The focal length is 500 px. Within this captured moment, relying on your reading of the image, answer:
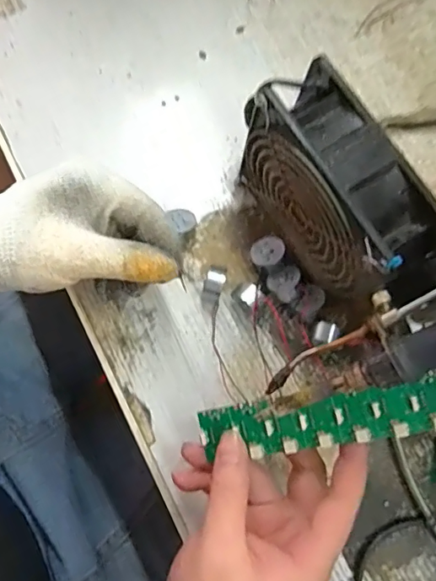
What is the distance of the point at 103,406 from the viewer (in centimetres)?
52.9

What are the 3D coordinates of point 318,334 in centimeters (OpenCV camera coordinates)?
(6.7, 2.9, 34.1)

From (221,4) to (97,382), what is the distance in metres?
0.384

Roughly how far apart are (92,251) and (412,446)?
0.821 ft

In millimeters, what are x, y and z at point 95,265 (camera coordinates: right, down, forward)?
(-68, -14, 271)

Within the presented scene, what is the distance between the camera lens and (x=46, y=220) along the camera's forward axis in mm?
263

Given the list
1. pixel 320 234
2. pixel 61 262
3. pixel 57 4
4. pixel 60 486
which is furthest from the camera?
pixel 60 486

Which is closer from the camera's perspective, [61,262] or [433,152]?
[61,262]

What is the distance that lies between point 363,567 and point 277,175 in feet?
0.832

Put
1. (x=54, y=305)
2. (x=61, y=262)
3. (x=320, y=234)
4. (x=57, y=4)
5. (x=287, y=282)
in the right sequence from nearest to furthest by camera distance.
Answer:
(x=61, y=262)
(x=320, y=234)
(x=287, y=282)
(x=57, y=4)
(x=54, y=305)

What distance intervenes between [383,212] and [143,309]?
6.83 inches

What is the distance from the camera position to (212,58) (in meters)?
0.387

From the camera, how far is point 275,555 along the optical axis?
269mm

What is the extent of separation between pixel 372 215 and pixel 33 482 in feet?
1.143

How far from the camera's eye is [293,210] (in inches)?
12.13

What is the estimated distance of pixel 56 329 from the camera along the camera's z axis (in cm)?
52.5

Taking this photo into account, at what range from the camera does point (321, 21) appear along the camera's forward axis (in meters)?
0.401

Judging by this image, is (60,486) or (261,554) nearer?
(261,554)

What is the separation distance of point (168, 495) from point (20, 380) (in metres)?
0.210

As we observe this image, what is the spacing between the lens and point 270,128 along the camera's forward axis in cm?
27.6

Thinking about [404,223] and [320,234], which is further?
[320,234]

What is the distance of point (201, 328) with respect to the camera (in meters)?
0.353

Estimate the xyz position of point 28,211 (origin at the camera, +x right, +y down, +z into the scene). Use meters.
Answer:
(-0.103, -0.043, 0.261)
